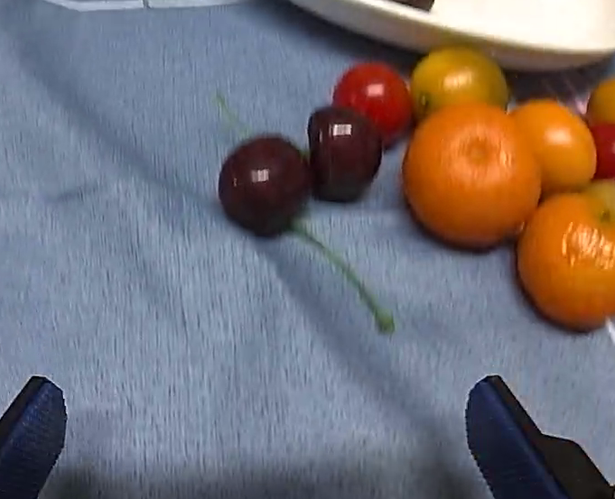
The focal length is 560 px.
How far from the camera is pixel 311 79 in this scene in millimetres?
214

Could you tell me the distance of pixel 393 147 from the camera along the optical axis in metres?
0.198

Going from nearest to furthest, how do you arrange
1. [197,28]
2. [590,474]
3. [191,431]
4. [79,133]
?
[590,474], [191,431], [79,133], [197,28]

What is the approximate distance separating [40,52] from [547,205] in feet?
0.642

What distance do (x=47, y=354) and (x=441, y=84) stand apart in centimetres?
15.0

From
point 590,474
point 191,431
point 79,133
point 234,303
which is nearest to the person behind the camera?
point 590,474

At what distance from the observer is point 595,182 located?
0.182 metres

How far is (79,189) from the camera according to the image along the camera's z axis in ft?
0.526

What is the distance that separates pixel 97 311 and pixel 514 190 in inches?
4.92

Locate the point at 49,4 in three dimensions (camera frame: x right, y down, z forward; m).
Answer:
(-0.120, -0.116, 0.222)

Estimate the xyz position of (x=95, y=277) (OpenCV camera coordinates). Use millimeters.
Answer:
(-59, 8, 148)

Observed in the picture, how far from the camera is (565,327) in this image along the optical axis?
0.163 m

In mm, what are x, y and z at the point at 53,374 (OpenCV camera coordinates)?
(-65, 33, 131)

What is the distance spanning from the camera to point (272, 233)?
0.538 feet

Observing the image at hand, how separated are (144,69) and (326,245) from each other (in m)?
0.107

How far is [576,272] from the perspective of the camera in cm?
14.7

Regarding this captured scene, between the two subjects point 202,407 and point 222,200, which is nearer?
point 202,407

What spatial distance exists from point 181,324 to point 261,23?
0.152 metres

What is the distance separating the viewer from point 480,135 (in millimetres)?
159

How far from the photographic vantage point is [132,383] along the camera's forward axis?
13.3cm

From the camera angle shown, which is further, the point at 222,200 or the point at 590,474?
the point at 222,200

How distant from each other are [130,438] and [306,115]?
130mm

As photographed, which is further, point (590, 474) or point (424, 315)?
point (424, 315)
